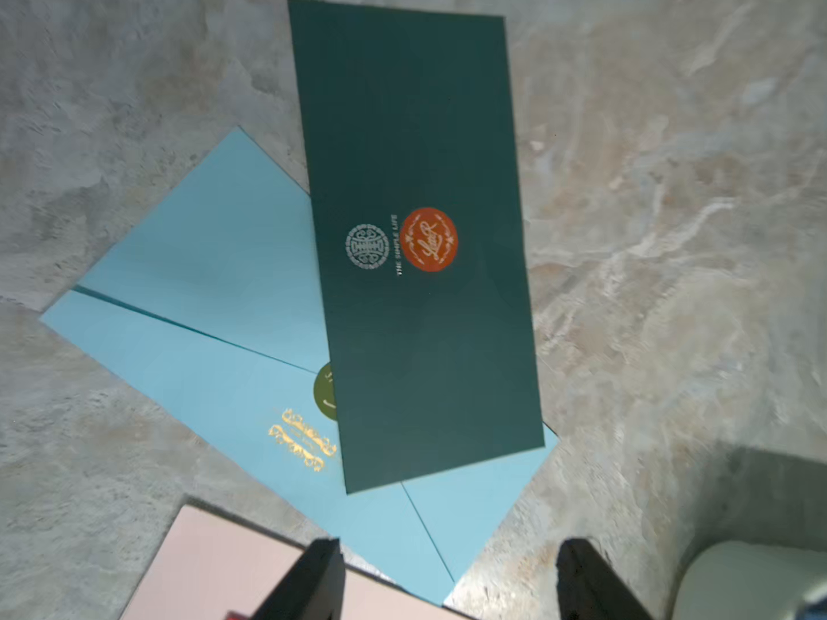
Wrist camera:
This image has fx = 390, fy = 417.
Could the gripper sweep through the whole right half of the photo and hit the light blue envelope at (217, 296)?

no

Would it be wrong to say the gripper is to the right of the light blue envelope at (217, 296) in the wrist camera image?

no

